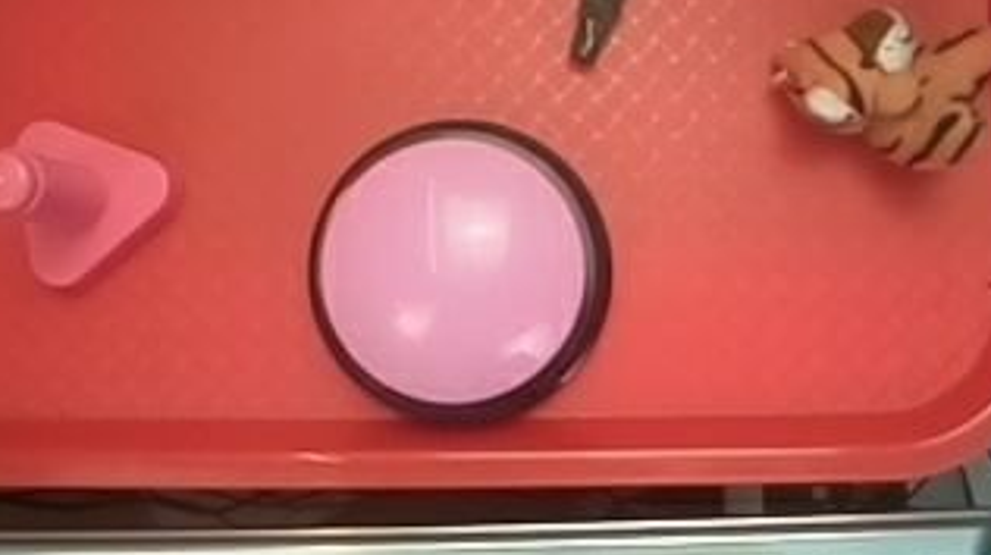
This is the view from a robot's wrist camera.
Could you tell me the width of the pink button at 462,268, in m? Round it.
About 0.08 m
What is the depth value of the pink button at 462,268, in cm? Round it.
About 27 cm
